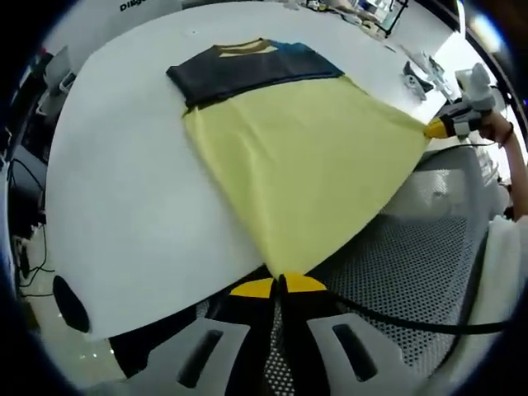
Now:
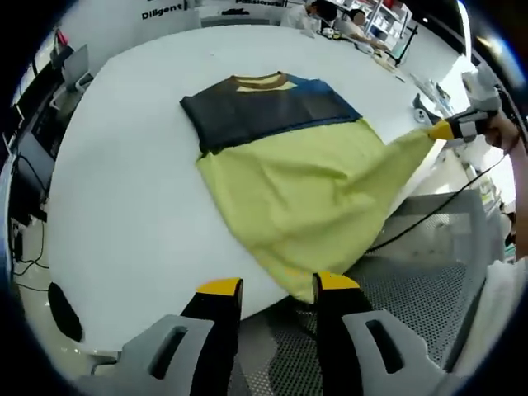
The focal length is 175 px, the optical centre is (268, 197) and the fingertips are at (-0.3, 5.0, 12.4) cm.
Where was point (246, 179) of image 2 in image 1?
[230, 129]
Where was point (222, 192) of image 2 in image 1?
[208, 142]
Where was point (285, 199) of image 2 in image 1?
[269, 146]
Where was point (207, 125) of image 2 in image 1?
[192, 84]
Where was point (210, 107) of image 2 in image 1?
[195, 69]
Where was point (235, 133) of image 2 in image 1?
[218, 89]
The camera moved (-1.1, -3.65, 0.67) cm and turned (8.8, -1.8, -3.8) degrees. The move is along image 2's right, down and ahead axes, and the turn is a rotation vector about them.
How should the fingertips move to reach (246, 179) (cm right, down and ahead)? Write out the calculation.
In image 1: (230, 129)
Lens distortion: too large to triangulate
Depth by eye ≈ 21.2 cm
Right of the camera = (x − centre x) × depth / focal length = (246 − 268) × 21.2 / 175 = -2.7 cm
Down from the camera = (y − centre y) × depth / focal length = (179 − 197) × 21.2 / 175 = -2.2 cm
From the fingertips = (right, down, depth) − fingertips = (-2.7, -2.2, 21.2) − (-0.3, 5.0, 12.4) = (-2.4, -7.2, 8.8) cm
Between the fingers? no
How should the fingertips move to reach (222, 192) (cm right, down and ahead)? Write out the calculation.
In image 1: (208, 142)
Lens distortion: too large to triangulate
Depth by eye ≈ 20.0 cm
Right of the camera = (x − centre x) × depth / focal length = (222 − 268) × 20.0 / 175 = -5.3 cm
Down from the camera = (y − centre y) × depth / focal length = (192 − 197) × 20.0 / 175 = -0.6 cm
From the fingertips = (right, down, depth) − fingertips = (-5.3, -0.6, 20.0) − (-0.3, 5.0, 12.4) = (-5.0, -5.6, 7.6) cm
Between the fingers? no
